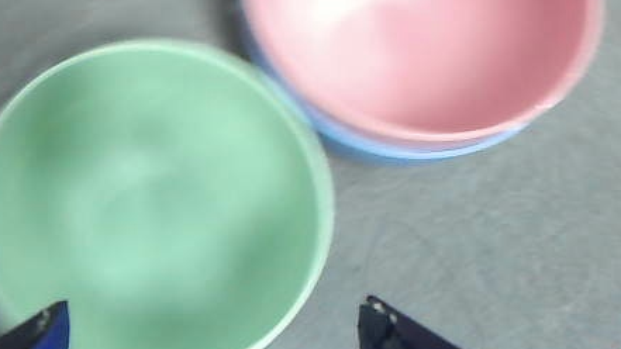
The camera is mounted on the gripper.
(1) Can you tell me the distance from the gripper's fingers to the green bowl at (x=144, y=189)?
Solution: approx. 8.7 in
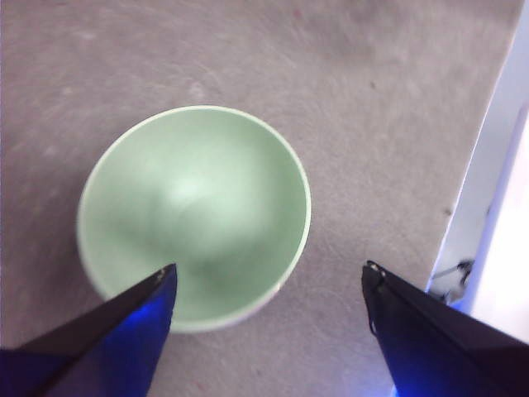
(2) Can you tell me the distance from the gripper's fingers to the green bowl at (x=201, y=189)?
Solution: approx. 9.1 in
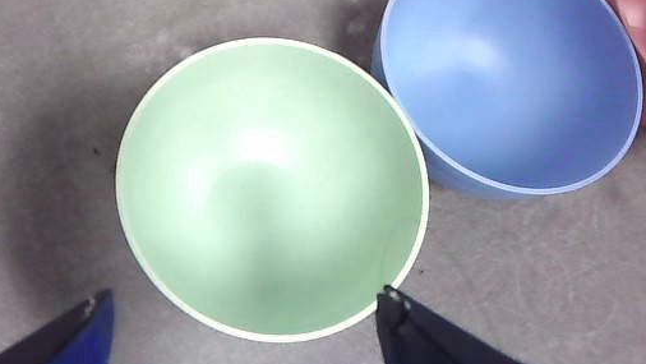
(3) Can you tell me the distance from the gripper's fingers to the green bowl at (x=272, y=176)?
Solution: approx. 9.0 in
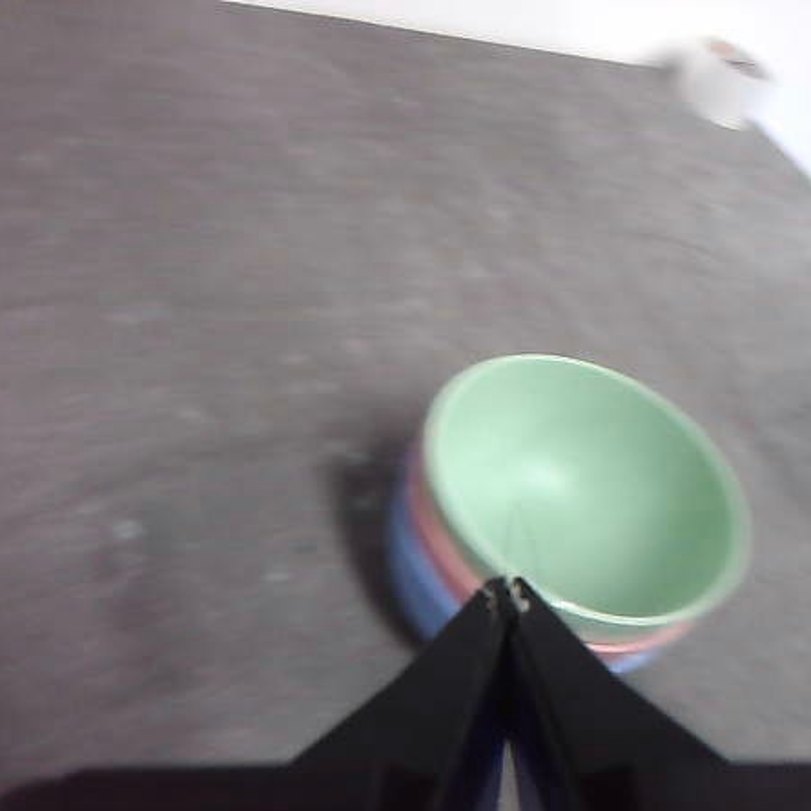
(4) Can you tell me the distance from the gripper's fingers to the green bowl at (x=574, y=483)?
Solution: approx. 13.0 in
